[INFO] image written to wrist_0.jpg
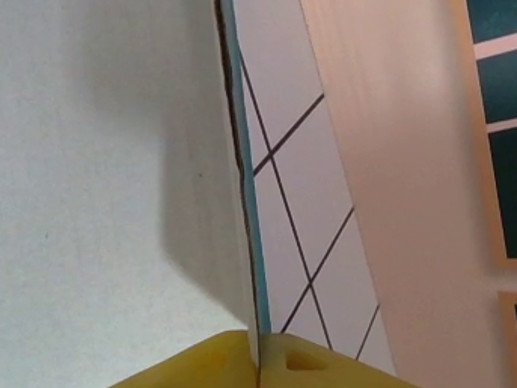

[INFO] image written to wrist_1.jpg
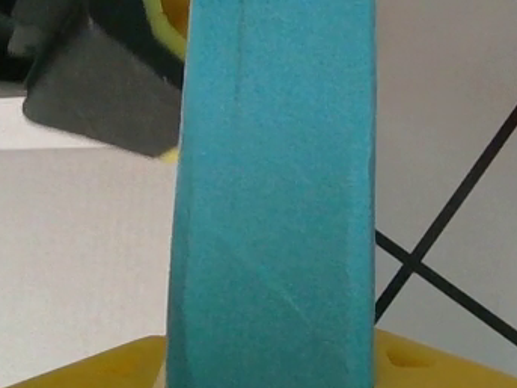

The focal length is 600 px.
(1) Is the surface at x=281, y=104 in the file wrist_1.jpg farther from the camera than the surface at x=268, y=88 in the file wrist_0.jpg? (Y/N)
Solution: N.
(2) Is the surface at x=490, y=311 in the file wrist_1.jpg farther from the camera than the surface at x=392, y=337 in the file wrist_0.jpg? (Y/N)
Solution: N.
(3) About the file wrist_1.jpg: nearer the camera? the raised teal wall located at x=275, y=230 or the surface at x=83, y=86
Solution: raised teal wall located at x=275, y=230
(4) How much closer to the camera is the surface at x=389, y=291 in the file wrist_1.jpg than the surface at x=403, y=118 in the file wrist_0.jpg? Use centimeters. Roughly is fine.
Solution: 23
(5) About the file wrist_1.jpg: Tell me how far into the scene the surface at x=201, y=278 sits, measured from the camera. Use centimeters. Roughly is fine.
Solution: 7
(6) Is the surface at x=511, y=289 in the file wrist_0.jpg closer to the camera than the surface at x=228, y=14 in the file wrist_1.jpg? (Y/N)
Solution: N.
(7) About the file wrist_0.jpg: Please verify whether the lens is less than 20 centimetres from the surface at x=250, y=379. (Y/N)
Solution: Y.
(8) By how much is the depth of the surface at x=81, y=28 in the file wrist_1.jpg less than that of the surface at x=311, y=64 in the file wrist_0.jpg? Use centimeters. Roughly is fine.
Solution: 32
